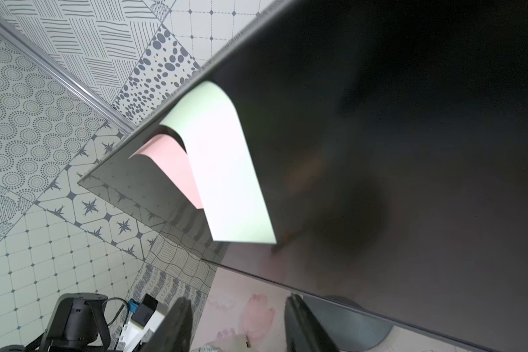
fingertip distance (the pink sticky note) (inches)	4.2
